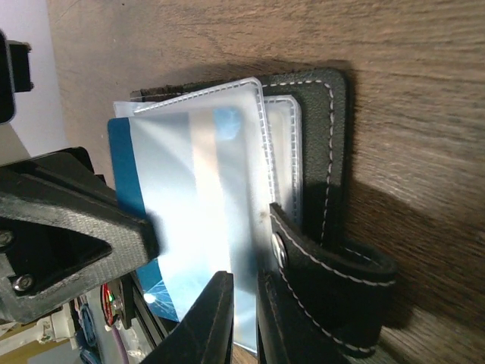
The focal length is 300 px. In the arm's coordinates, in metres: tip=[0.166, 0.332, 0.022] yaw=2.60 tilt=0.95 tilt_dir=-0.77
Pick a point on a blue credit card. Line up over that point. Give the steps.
Blue credit card: at (123, 163)
Where the gripper would land: (250, 286)
Error right in the image ≈ -0.043 m
Error up in the image ≈ 0.037 m
Image right, in the arm's axes = (cos(yaw), sin(yaw)) = (cos(2.60), sin(2.60)) = (-0.857, 0.516)
Image up, in the arm's axes = (-sin(yaw), cos(yaw)) = (-0.516, -0.857)
Move = error right × image right + error up × image up = -0.043 × (-0.857, 0.516) + 0.037 × (-0.516, -0.857) = (0.018, -0.054) m
New position = tip + move = (0.166, 0.332) + (0.018, -0.054) = (0.184, 0.278) m
Length of the move = √(0.018² + (-0.054)²) = 0.057 m
Lined up already (within 0.02 m)? 0.057 ≥ 0.02, so no
